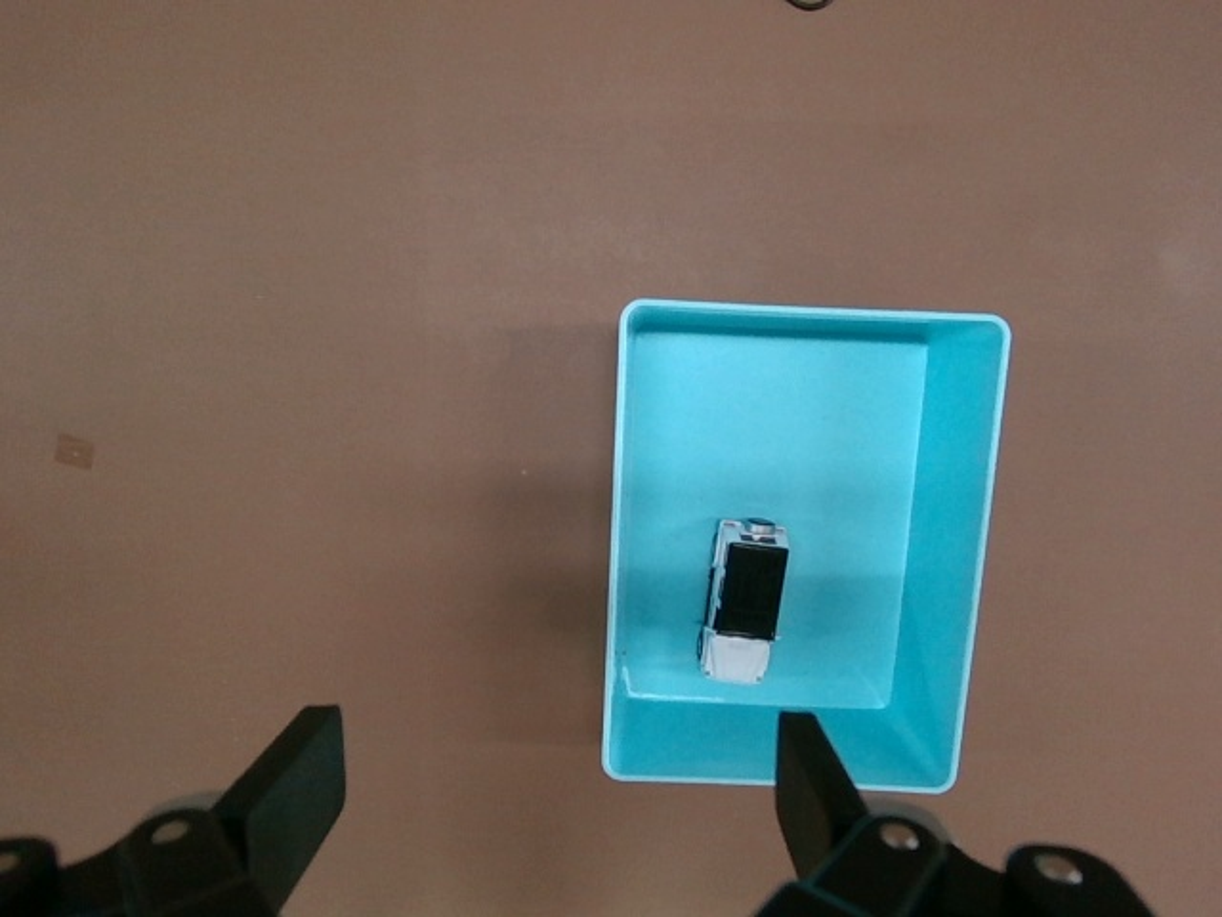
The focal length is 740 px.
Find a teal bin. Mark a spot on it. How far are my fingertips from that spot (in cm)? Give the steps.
Where the fingertips would meet: at (567, 730), depth ≈ 16.4 cm
Teal bin: at (846, 425), depth ≈ 56.0 cm
Ahead = object depth - fingertip depth = 56.0 - 16.4 = 39.6 cm
Right of the fingertips ≈ 18.6 cm
Down from the fingertips ≈ -8.7 cm
Straight-line distance = √(ahead² + right² + down²) = √(39.6² + 18.6² + (-8.7)²) = 44.6 cm
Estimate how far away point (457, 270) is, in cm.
55.1
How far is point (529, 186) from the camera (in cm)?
54.1
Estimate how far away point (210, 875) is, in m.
0.098
